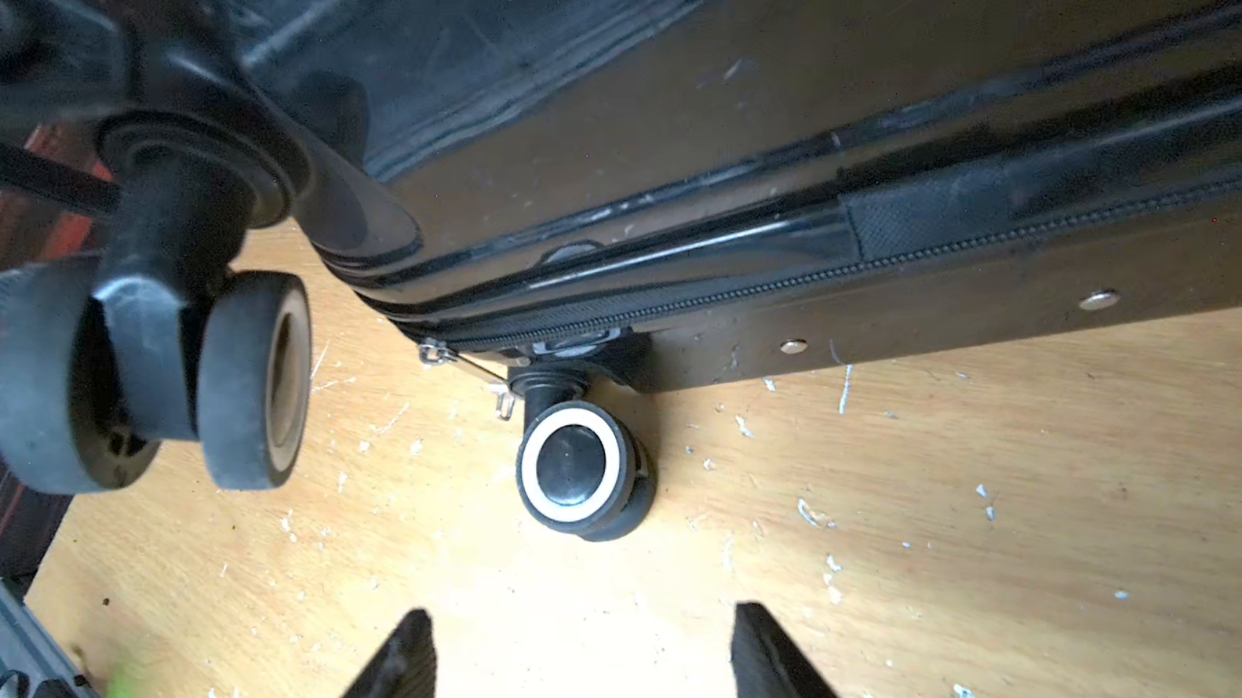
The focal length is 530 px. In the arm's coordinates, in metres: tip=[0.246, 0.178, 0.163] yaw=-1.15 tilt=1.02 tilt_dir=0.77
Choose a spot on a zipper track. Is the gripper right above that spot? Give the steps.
Zipper track: pixel (1181, 198)
Spot straight below the gripper: (747, 629)
Error right in the image ~ 0.124 m
Error up in the image ~ 0.078 m
Image right, in the arm's axes = (cos(yaw), sin(yaw)) = (cos(-1.15), sin(-1.15)) = (0.408, -0.913)
Image up, in the arm's axes = (-sin(yaw), cos(yaw)) = (0.913, 0.408)
Move = error right * image right + error up * image up = 0.124 * (0.408, -0.913) + 0.078 * (0.913, 0.408) = (0.122, -0.081) m
Target = tip + move = (0.246, 0.178) + (0.122, -0.081) = (0.368, 0.097) m
Distance to move = sqrt(0.122**2 + (-0.081)**2) = 0.146 m
Lined up (within 0.02 m)? 0.146 >= 0.02, so no
